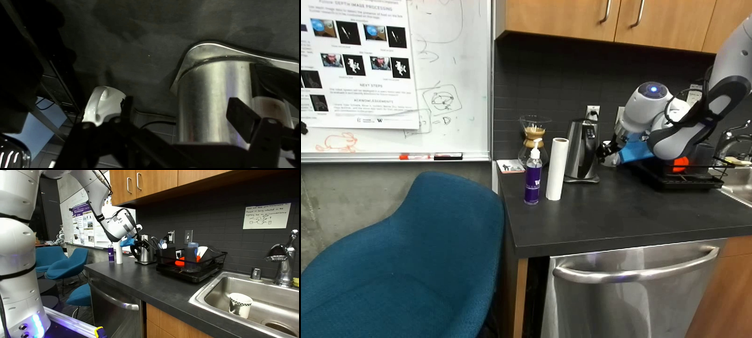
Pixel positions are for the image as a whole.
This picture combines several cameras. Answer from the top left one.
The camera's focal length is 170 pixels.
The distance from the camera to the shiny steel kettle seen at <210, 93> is twenty-four centimetres.
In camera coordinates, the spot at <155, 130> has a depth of forty-four centimetres.
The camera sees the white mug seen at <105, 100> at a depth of thirty-six centimetres.
